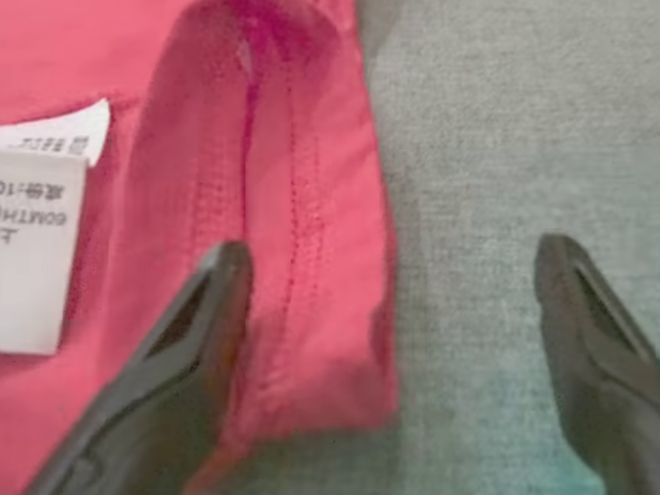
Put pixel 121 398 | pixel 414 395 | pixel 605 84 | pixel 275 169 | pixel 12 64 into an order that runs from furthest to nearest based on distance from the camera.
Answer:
pixel 12 64 → pixel 605 84 → pixel 275 169 → pixel 414 395 → pixel 121 398

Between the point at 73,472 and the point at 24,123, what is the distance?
0.340 ft

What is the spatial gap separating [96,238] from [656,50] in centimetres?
13.9

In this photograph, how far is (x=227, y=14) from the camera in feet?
0.450

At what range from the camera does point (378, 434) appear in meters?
0.108

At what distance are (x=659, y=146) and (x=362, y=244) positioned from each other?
73 millimetres

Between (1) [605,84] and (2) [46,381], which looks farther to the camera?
(1) [605,84]

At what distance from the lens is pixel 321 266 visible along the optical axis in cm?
11.9

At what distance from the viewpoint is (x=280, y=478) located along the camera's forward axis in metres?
0.106

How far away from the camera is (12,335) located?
11.6 centimetres

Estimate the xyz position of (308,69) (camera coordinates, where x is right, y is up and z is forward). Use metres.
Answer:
(-0.004, 0.037, 0.144)

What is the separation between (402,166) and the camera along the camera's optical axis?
0.485ft

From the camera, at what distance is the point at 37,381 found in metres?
0.114

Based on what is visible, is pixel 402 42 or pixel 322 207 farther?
pixel 402 42

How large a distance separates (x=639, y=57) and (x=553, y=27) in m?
0.025

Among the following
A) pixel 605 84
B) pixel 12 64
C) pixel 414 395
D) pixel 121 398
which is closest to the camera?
pixel 121 398

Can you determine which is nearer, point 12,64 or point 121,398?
point 121,398

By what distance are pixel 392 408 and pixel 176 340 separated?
0.117 ft

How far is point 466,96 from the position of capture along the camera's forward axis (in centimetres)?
16.3

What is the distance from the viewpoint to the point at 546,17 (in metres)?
0.187

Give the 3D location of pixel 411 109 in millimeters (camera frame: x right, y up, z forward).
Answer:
(19, 32, 162)

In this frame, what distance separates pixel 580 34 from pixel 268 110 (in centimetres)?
9.1

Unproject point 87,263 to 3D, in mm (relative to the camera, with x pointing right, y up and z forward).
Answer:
(-42, -3, 128)
